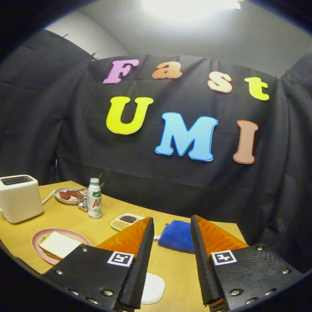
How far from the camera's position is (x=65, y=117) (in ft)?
3.023

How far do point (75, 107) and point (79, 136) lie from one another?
11.36 inches

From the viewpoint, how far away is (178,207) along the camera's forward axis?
74.6cm

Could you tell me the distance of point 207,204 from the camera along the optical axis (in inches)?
27.77

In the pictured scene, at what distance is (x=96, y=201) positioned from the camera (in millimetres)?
512

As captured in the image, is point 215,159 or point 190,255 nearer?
point 190,255

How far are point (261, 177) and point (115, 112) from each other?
1021mm

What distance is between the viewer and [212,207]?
2.288 feet

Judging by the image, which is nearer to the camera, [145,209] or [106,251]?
[106,251]

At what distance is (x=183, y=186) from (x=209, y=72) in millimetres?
855

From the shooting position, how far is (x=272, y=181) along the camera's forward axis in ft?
1.948

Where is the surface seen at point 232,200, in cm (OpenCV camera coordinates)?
(42.8, 29.3, 67.0)

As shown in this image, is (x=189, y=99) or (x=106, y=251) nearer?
(x=106, y=251)

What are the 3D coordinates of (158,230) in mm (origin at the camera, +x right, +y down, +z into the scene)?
(-2, 353, 499)

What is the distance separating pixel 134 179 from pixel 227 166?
534 millimetres

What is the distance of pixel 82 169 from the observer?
894 mm

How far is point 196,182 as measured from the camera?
0.726 m

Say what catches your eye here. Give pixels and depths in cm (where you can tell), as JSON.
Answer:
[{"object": "pink plate", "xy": [36, 240]}, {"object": "white tray", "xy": [152, 288]}, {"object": "wooden table", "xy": [170, 264]}, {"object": "blue cloth", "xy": [176, 236], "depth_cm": 38.9}, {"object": "white bottle", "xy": [94, 198], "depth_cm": 50.9}, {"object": "cream toaster", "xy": [17, 197]}]
